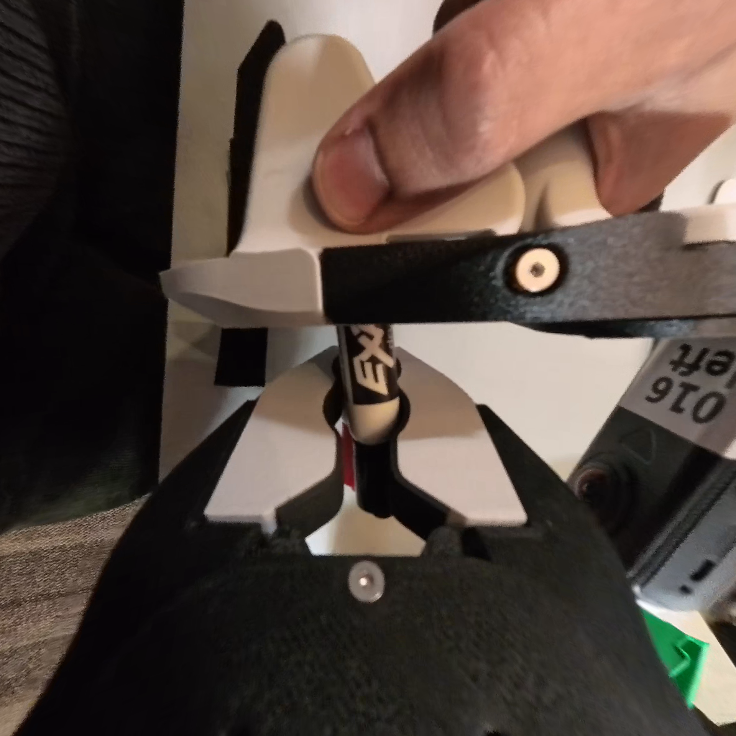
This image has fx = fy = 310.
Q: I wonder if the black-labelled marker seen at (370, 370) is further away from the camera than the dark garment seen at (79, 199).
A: No.
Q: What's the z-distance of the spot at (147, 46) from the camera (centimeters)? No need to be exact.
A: 15 cm.
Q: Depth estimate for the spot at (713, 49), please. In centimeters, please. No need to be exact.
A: 5 cm.
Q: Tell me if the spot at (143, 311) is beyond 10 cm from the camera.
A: Yes.
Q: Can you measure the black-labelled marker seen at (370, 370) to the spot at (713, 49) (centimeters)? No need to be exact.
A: 8 cm.
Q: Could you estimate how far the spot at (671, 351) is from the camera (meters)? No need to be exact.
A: 0.10 m.
